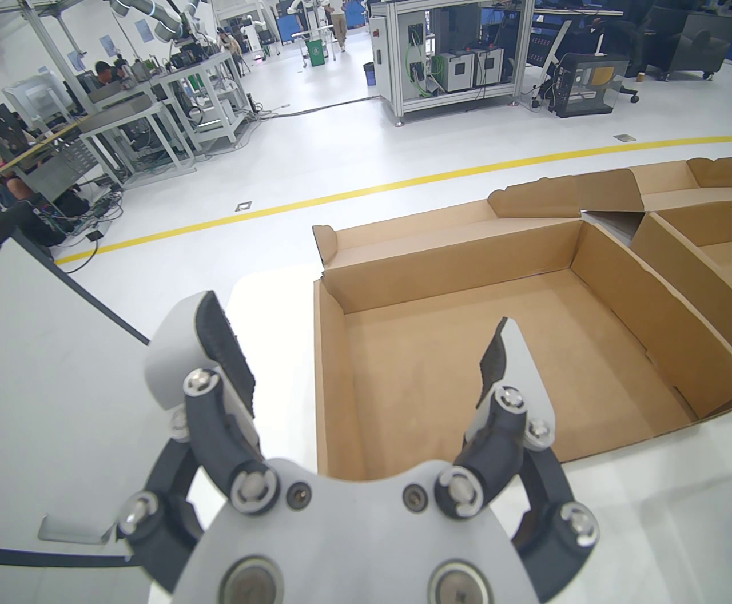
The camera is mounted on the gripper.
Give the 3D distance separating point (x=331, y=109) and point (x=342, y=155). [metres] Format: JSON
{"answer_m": 1.58}
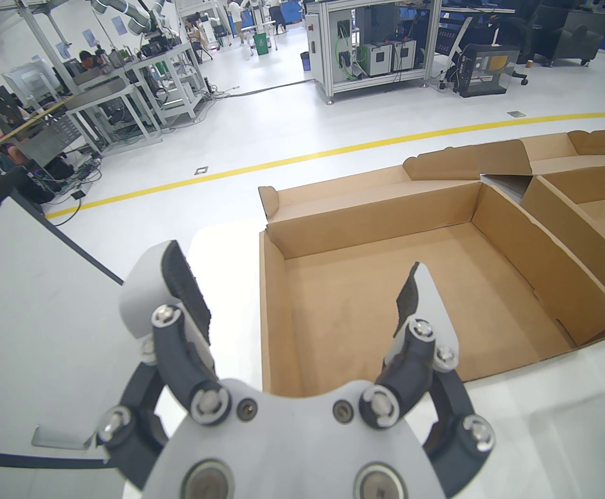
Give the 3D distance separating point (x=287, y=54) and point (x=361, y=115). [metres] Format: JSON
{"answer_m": 3.63}
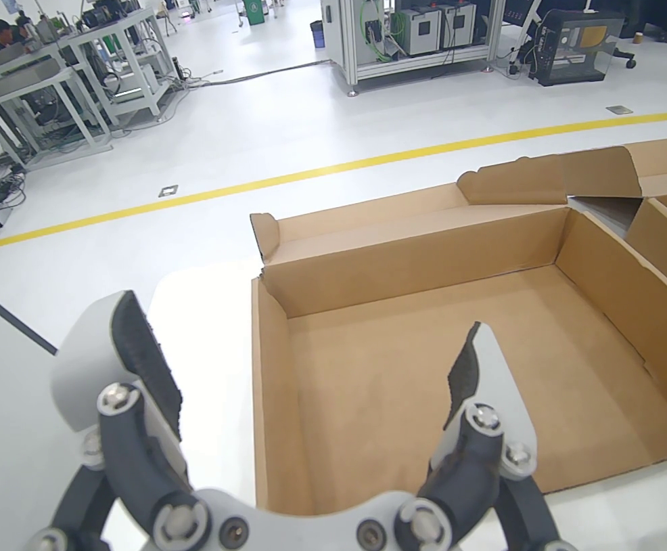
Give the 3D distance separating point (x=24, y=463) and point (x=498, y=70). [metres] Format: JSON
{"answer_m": 3.83}
